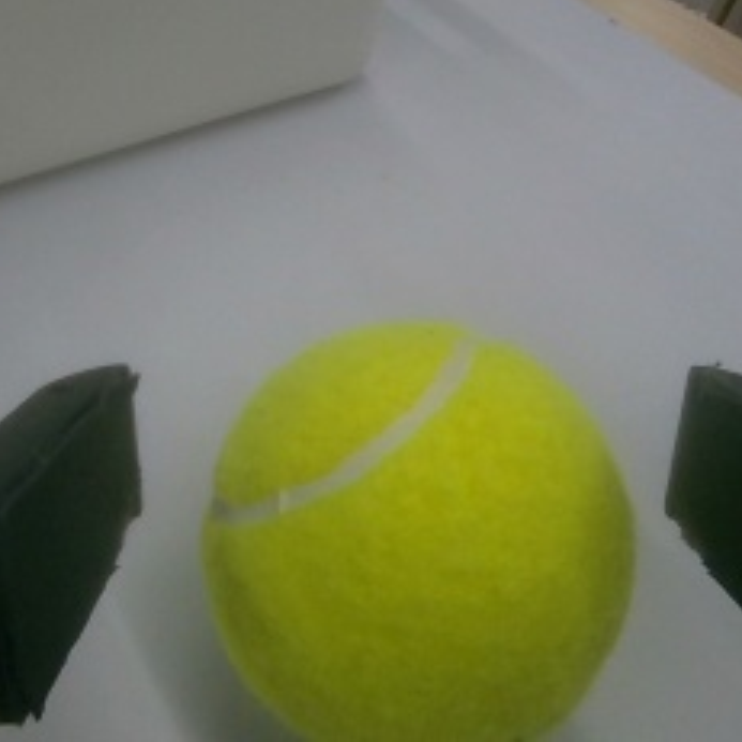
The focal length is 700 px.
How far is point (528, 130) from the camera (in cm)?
24.6
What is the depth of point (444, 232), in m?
0.21
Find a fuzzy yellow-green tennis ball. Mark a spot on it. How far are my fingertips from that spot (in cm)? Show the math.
Where the fingertips would meet: at (397, 397), depth ≈ 11.2 cm
Fuzzy yellow-green tennis ball: at (415, 531), depth ≈ 8.3 cm
Ahead = object depth − fingertip depth = 8.3 − 11.2 = -2.9 cm
Right of the fingertips ≈ 0.0 cm
Down from the fingertips ≈ 1.4 cm
Distance = √(ahead² + right² + down²) = √((-2.9)² + 0.0² + 1.4²) = 3.2 cm
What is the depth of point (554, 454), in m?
0.09
